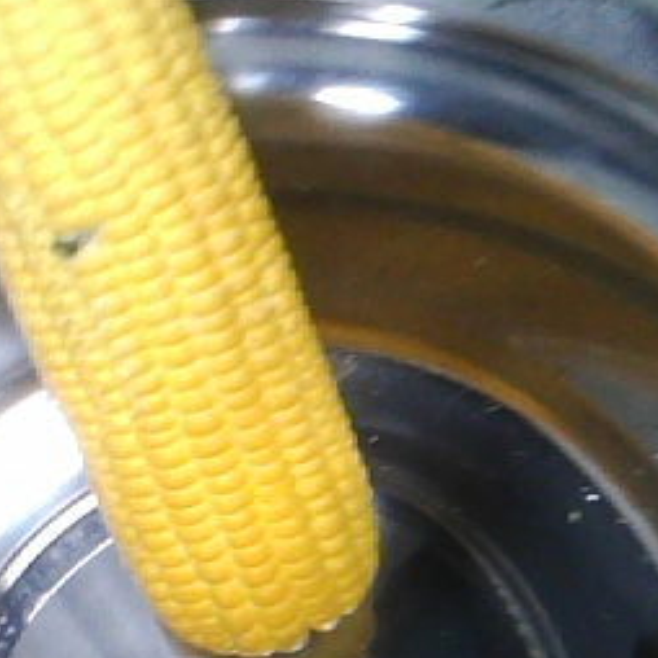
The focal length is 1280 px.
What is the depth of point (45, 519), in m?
0.281
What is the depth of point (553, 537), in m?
0.270
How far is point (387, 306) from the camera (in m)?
0.269
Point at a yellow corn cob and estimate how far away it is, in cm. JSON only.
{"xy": [107, 167], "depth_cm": 19.5}
